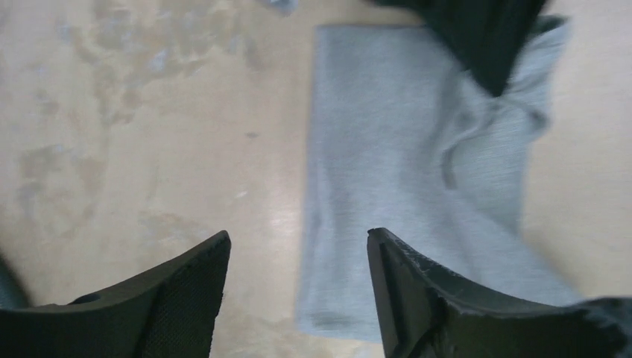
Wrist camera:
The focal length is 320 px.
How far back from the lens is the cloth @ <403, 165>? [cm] Looks like 25.2 cm.
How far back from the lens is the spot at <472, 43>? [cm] Looks like 19.6 cm.
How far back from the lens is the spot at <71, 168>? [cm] Looks like 31.7 cm.
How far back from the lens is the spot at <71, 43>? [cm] Looks like 29.5 cm.
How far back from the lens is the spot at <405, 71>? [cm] Looks like 24.0 cm.
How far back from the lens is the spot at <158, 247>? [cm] Looks like 31.0 cm.
